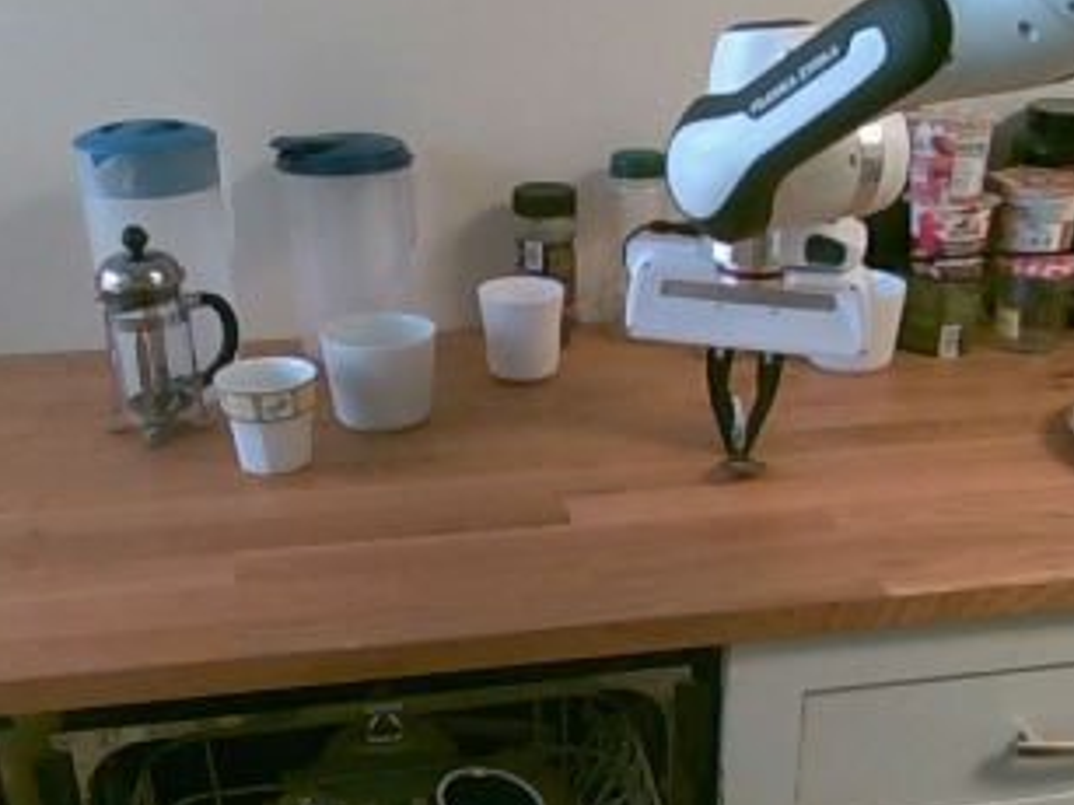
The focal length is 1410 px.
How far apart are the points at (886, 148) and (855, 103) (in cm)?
14.4
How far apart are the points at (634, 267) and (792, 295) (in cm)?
12.7
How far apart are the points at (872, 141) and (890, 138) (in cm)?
1.6
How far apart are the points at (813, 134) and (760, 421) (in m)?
0.347
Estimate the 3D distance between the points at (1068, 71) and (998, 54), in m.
0.044
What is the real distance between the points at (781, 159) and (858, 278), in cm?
21.9
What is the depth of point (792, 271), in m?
1.082
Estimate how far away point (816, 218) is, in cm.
96.7
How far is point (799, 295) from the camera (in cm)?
110.1
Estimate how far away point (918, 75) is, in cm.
79.5
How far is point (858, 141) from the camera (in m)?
0.950
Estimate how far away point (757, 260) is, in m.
1.070
